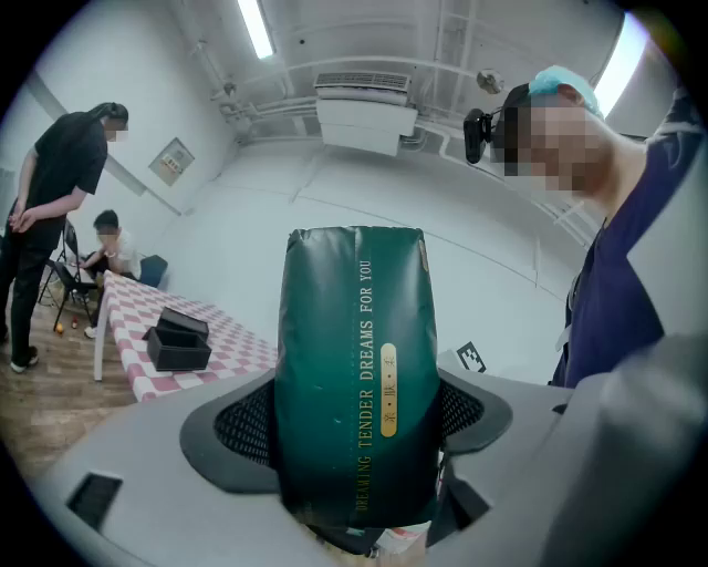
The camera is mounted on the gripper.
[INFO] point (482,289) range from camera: 115 centimetres.
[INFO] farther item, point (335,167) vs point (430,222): Point (335,167).
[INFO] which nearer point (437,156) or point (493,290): Point (493,290).
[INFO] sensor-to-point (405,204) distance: 145 centimetres.
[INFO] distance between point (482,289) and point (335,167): 194 centimetres.
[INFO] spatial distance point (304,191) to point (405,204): 105 centimetres.
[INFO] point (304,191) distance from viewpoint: 161 centimetres.
